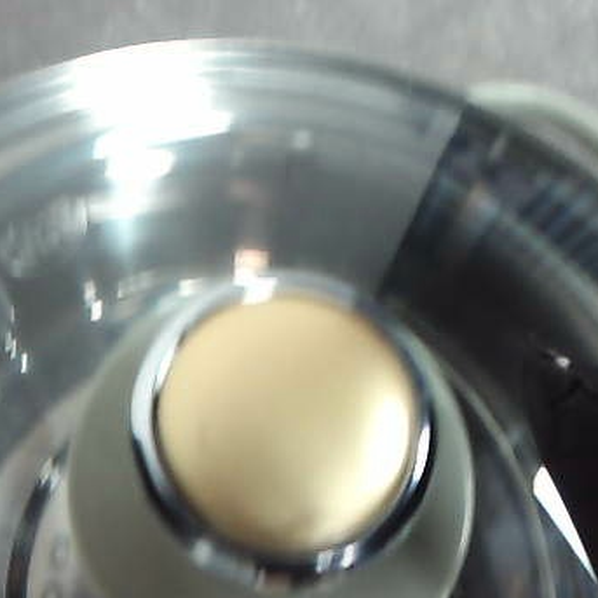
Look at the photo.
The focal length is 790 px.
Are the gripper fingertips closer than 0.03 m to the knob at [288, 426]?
Yep

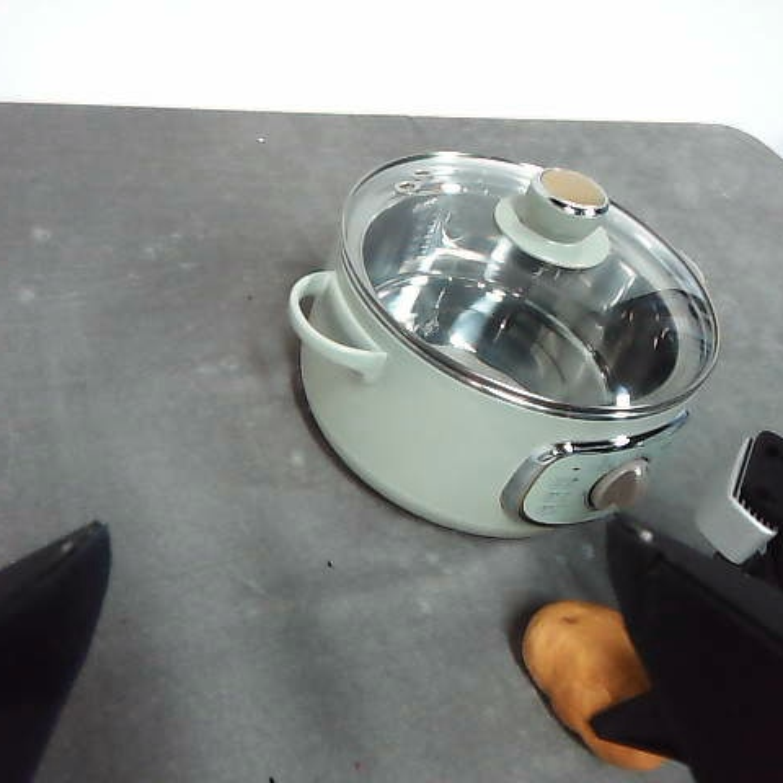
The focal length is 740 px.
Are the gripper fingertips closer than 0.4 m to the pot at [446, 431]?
Yep

